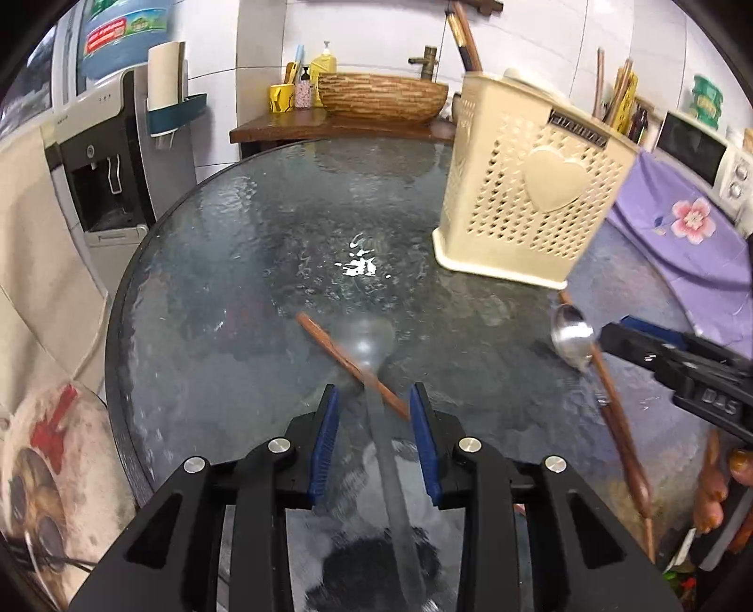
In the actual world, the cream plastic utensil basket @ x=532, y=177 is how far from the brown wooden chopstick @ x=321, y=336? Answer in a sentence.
The cream plastic utensil basket @ x=532, y=177 and the brown wooden chopstick @ x=321, y=336 sit about 0.178 metres from each other.
